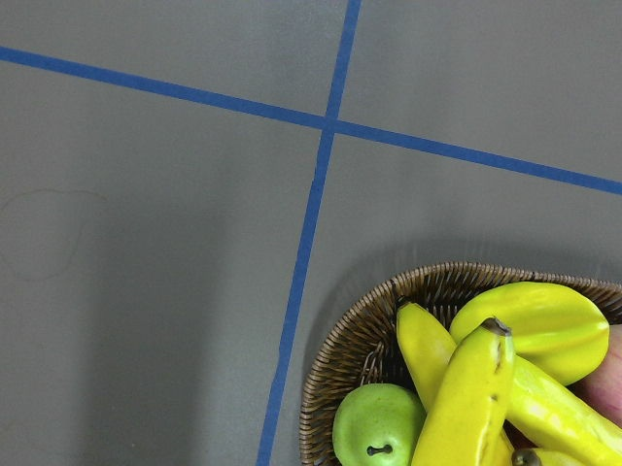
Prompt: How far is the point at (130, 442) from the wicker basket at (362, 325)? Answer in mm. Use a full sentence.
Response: The point at (130, 442) and the wicker basket at (362, 325) are 197 mm apart.

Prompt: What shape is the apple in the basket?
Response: The apple is round.

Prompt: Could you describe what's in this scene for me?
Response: A woven basket holding fruit, including bananas, a green apple and a yellow star-shaped fruit, sits in the lower right, partly out of view. The grey surface around it is mostly empty and is crossed by blue lines.

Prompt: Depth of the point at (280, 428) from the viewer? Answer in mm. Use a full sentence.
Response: The point at (280, 428) sits 348 mm from the camera.

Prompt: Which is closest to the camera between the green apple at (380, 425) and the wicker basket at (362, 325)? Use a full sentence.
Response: Of the green apple at (380, 425) and the wicker basket at (362, 325), the camera is closer to the green apple.

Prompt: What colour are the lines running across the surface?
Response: The lines are blue.

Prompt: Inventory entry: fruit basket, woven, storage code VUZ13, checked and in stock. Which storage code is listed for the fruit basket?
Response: Storage code VUZ13

